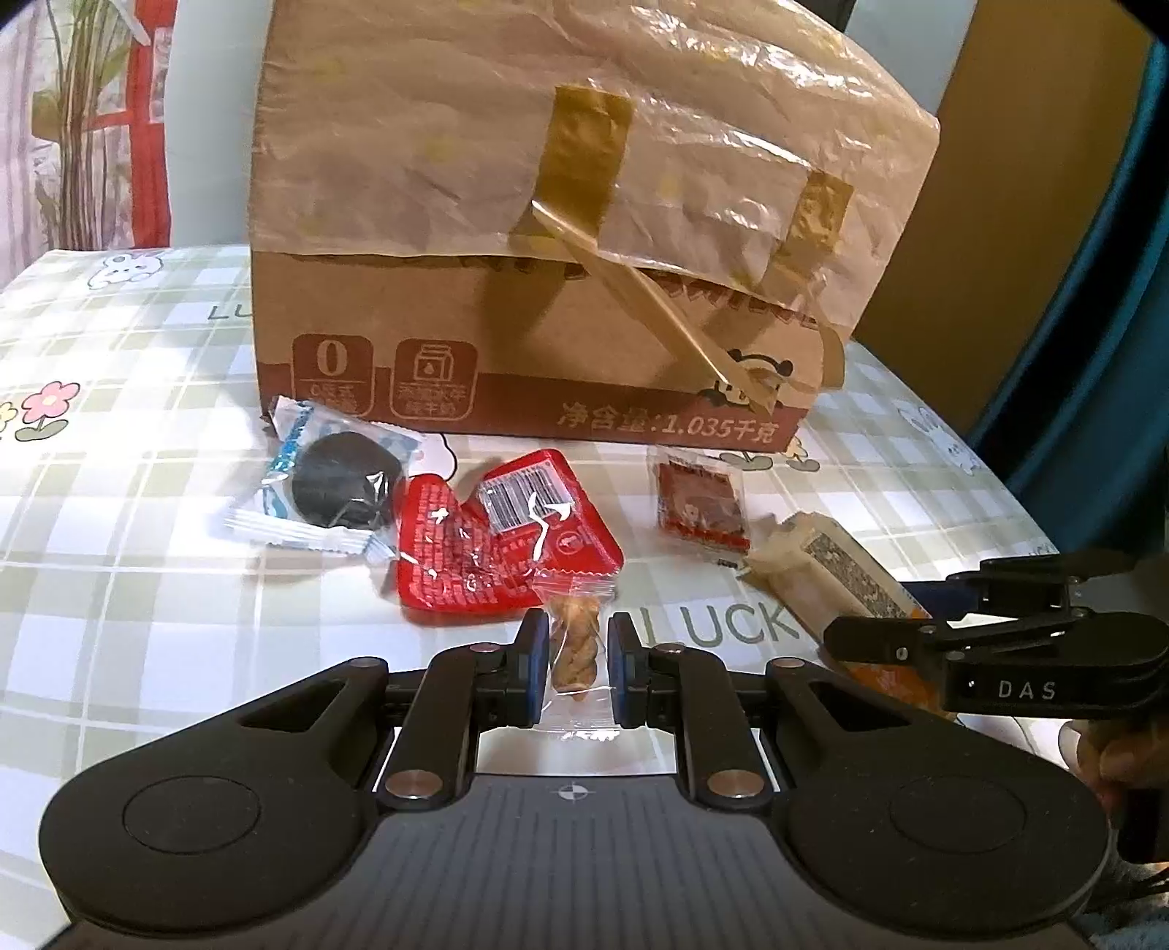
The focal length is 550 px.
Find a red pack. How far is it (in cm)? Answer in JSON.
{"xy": [465, 559], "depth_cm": 19.7}
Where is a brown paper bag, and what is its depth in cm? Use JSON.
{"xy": [728, 150], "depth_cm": 17.6}
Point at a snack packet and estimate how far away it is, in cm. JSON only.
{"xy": [334, 479], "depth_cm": 19.3}
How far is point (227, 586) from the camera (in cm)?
16.7
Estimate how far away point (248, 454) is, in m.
0.21
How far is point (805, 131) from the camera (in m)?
0.17
